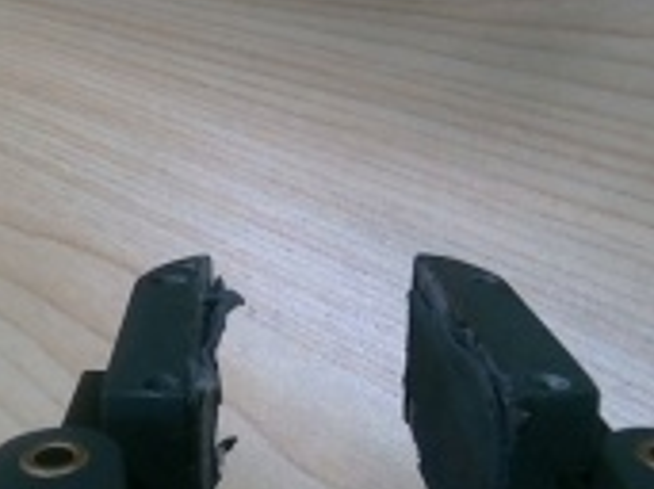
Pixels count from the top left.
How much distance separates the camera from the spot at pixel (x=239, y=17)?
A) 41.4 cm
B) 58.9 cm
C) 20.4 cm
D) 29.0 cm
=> C)
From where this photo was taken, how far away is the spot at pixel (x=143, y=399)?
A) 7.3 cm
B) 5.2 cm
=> A)
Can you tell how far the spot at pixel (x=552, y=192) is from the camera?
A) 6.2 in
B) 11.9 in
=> A)
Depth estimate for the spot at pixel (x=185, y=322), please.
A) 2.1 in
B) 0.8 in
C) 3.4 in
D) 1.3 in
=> C)
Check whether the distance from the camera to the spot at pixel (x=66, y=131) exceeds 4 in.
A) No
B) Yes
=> B)
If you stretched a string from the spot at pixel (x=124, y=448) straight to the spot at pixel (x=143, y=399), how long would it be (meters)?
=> 0.005 m
